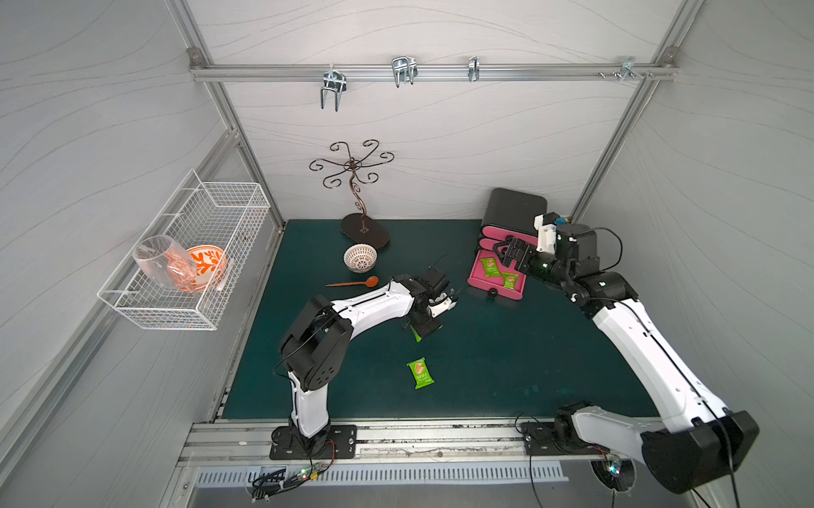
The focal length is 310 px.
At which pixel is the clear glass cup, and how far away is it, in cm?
(174, 269), 55.9 cm
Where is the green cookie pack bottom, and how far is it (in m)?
(419, 369), 0.856 m
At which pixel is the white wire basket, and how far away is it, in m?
(183, 272), 0.558 m
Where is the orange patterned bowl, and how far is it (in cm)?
(210, 262), 68.6 cm
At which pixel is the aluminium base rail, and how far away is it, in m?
(222, 445), 0.757 m
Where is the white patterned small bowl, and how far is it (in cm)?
(359, 258), 110.4 cm
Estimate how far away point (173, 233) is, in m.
0.683
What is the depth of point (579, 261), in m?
0.554
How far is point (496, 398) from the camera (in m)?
0.826
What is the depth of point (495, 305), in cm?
102.2
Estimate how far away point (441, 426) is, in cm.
78.6
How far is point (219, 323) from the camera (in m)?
0.616
